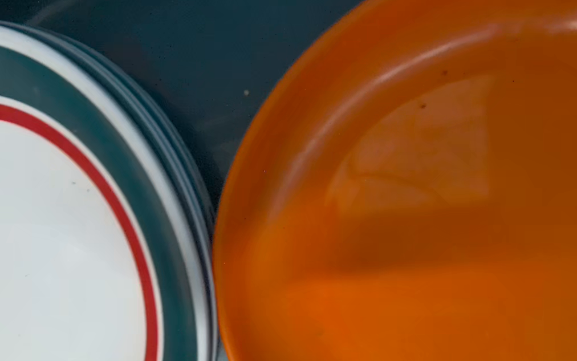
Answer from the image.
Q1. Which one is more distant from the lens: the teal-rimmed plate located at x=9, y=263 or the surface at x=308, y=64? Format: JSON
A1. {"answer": "teal-rimmed plate located at x=9, y=263"}

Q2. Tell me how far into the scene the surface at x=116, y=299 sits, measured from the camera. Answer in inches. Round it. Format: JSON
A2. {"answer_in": 5}

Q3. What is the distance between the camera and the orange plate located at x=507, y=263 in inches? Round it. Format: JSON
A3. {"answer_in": 5}

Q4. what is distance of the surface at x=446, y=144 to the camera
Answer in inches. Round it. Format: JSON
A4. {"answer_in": 5}

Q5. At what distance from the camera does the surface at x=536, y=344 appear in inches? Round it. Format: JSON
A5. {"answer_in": 5}

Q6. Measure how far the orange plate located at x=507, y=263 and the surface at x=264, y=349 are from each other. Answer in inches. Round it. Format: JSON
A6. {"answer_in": 3}

